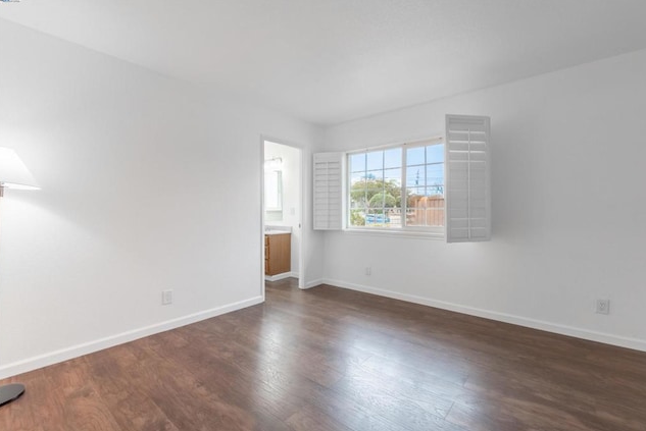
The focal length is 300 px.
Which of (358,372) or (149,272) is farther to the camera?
(149,272)

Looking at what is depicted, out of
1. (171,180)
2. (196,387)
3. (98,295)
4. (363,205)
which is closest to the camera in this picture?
(196,387)

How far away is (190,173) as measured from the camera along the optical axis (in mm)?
3053

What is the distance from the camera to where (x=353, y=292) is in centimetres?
421

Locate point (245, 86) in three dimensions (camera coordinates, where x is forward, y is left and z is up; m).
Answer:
(3.10, 0.80, 1.34)

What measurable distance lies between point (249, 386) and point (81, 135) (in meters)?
2.32

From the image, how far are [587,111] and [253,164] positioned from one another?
3.35 metres

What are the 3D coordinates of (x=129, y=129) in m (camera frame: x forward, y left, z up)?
(2.64, 1.70, 0.75)

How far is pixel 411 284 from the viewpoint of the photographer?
3.80 meters

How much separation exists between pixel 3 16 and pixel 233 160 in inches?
76.4

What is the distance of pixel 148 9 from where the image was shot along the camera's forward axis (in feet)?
6.41

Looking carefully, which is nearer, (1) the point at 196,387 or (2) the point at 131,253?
(1) the point at 196,387

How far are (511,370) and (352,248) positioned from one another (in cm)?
247

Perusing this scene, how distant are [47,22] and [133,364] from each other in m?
2.51

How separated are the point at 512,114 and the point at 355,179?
2.06 metres

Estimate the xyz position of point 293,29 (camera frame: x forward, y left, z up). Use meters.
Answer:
(2.15, 0.21, 1.34)

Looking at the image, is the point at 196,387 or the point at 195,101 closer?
the point at 196,387

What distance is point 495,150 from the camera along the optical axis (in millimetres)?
3182

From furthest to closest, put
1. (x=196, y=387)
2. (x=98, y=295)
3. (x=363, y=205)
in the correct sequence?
(x=363, y=205) > (x=98, y=295) > (x=196, y=387)

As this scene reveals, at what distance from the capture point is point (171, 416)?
66.8 inches

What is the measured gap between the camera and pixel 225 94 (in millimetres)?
3287

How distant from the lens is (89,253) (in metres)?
2.43

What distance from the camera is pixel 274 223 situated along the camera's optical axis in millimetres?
5530
